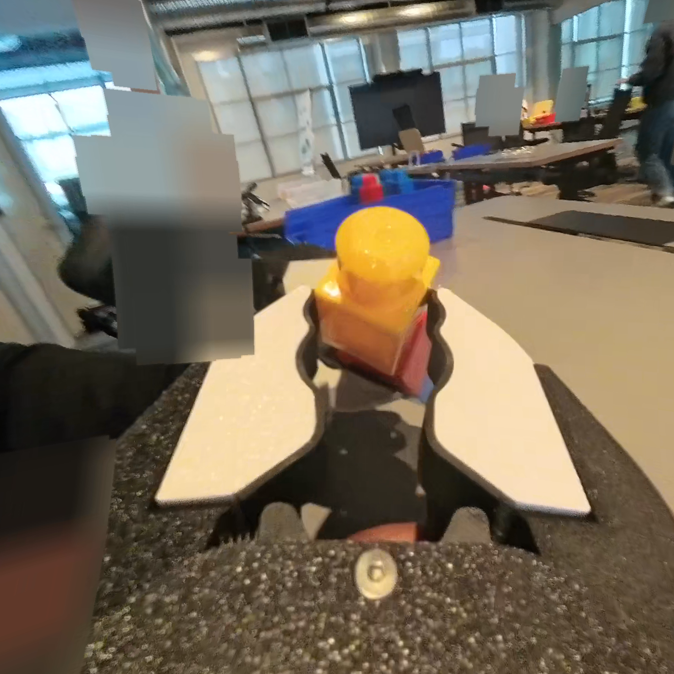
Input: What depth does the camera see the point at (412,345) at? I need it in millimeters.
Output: Roughly 146 millimetres.
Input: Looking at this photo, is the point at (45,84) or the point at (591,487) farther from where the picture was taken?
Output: The point at (45,84).
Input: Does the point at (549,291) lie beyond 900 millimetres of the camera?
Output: No.
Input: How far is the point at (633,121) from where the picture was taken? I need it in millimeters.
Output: Roughly 3174 millimetres.
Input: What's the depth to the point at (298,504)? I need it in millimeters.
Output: Roughly 79 millimetres.
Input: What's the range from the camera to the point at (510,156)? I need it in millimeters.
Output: Roughly 2636 millimetres.
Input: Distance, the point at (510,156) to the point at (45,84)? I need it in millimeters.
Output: Roughly 5061 millimetres.
